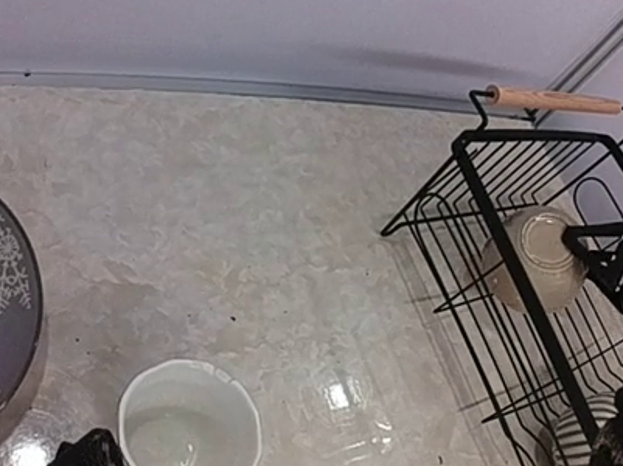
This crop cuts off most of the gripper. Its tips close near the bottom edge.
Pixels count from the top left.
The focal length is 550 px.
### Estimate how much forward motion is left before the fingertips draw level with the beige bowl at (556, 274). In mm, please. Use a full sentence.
In the pointing direction, the distance still to close between the jaws and the beige bowl at (556, 274) is 339 millimetres.

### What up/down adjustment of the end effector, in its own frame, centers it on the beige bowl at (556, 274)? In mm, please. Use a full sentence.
In the tool frame, the vertical correction needed to align with the beige bowl at (556, 274) is 199 millimetres down.

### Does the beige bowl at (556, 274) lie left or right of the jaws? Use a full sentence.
Relative to the gripper, the beige bowl at (556, 274) is on the right.

